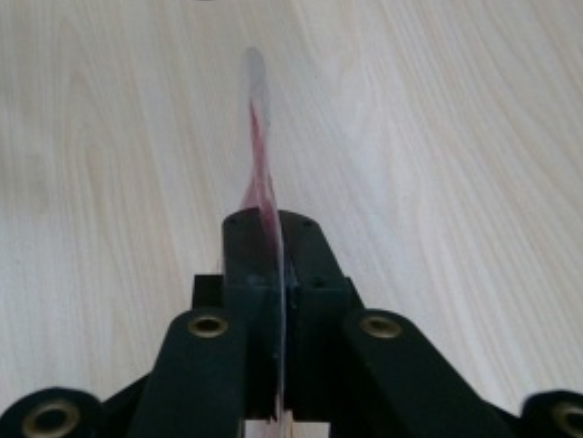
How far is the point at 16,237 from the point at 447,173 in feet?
0.868

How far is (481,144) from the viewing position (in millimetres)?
335

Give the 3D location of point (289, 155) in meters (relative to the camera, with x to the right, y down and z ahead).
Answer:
(-0.002, -0.040, 0.306)

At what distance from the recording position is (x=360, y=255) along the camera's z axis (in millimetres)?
295

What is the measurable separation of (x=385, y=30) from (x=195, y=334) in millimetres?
328

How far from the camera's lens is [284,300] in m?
0.081

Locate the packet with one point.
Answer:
[257, 175]

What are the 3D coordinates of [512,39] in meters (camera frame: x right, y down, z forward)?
(0.155, -0.128, 0.368)

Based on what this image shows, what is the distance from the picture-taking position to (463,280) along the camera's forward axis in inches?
11.92

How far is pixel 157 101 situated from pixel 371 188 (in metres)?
0.145

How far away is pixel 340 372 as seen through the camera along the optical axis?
7.4 centimetres

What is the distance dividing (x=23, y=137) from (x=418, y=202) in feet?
0.805

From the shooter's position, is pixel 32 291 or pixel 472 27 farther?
pixel 472 27

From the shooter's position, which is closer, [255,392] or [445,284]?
[255,392]

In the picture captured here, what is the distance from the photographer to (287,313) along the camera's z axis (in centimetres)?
8.1

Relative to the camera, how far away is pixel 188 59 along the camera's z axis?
31.3cm

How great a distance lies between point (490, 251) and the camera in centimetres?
31.2

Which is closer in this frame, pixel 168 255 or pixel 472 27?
pixel 168 255
